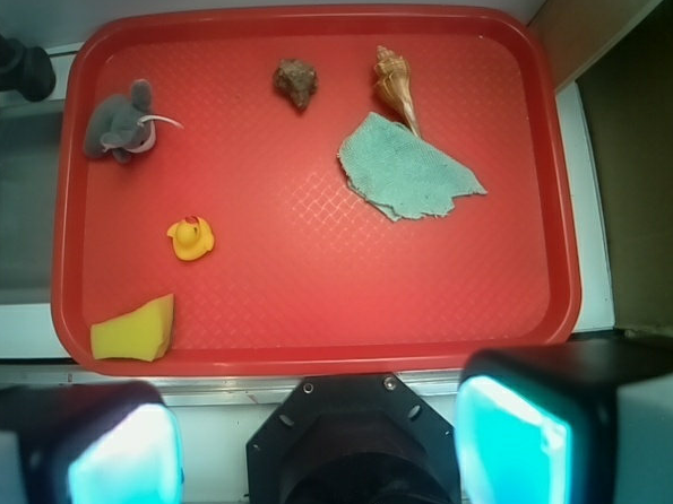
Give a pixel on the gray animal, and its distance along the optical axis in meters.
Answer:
(119, 123), 0.263 m
